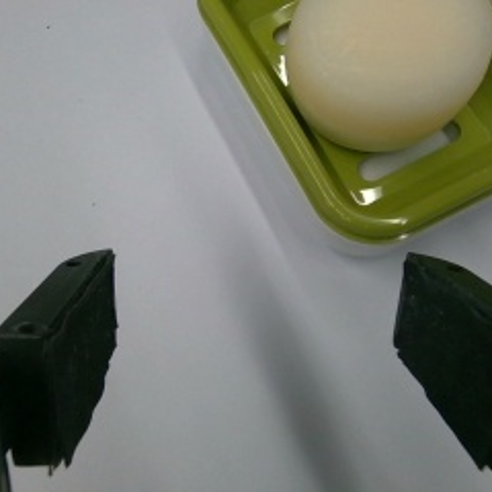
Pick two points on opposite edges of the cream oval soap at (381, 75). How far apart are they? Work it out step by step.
Real size ~ 6.1 cm
Edges: (288, 75), (484, 75)
Size in pixels = 484 - 288 = 196 px
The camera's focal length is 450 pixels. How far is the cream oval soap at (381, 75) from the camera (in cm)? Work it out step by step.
Depth = focal length * real size / size in pixels = 450 * 6.1 / 196 = 14.0 cm
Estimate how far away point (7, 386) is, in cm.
6.7
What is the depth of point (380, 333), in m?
0.16
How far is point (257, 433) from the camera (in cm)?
15.9
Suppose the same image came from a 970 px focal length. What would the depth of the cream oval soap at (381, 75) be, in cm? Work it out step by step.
Depth = focal length * real size / size in pixels = 970 * 6.1 / 196 = 30.2 cm
